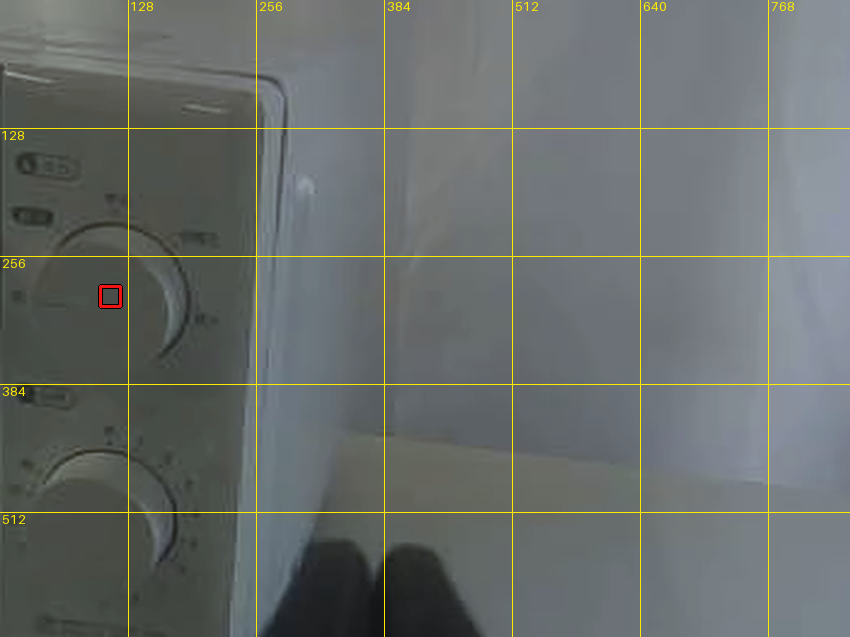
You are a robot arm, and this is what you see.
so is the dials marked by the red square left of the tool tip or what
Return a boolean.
true
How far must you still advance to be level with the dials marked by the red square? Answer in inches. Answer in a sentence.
The dials marked by the red square is 9.1 inches ahead.
